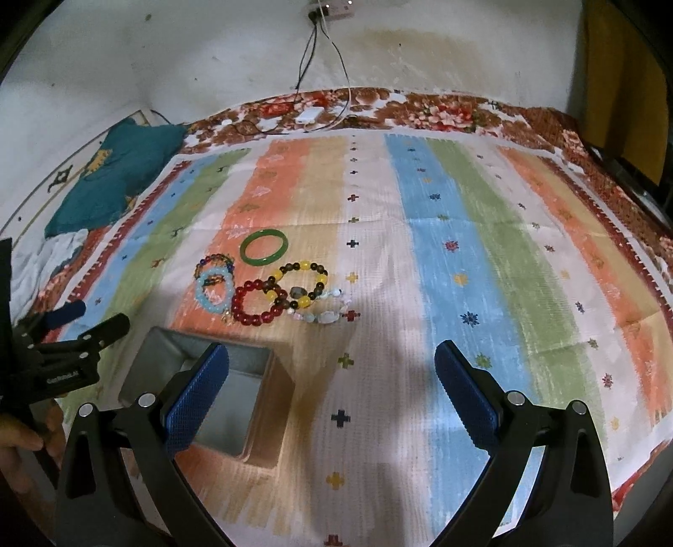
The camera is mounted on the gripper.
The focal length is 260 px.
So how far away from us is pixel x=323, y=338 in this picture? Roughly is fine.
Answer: 27 cm
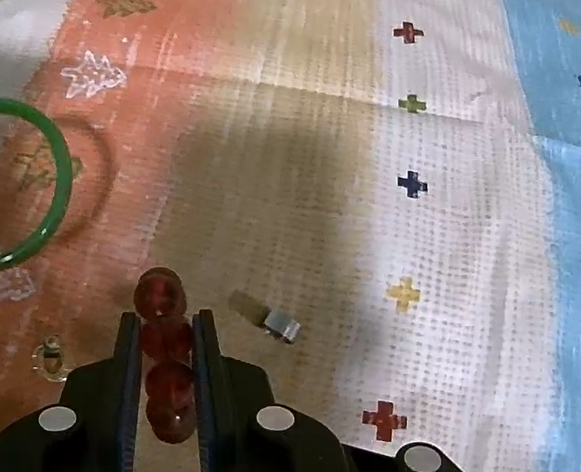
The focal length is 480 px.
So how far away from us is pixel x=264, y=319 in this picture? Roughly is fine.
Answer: 21 cm
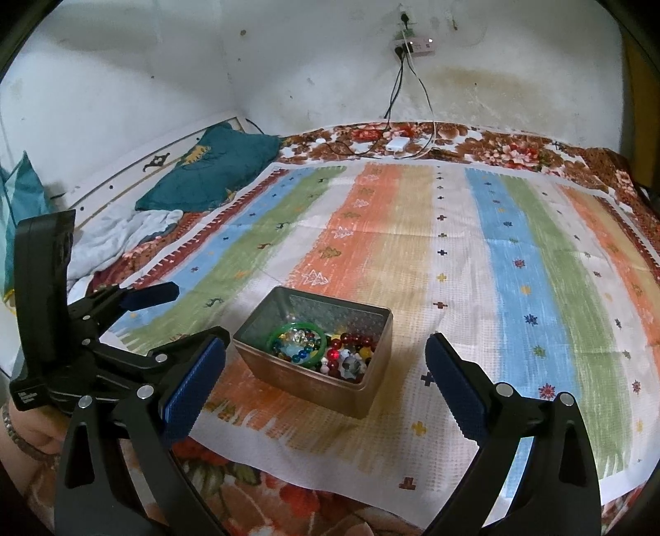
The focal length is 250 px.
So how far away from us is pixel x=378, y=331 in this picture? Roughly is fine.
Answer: 26 cm
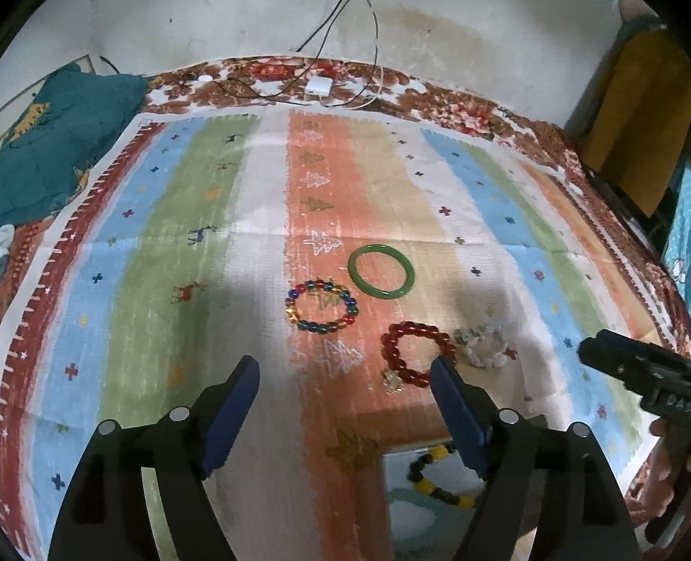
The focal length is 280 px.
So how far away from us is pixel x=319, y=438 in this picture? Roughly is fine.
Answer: 19 cm
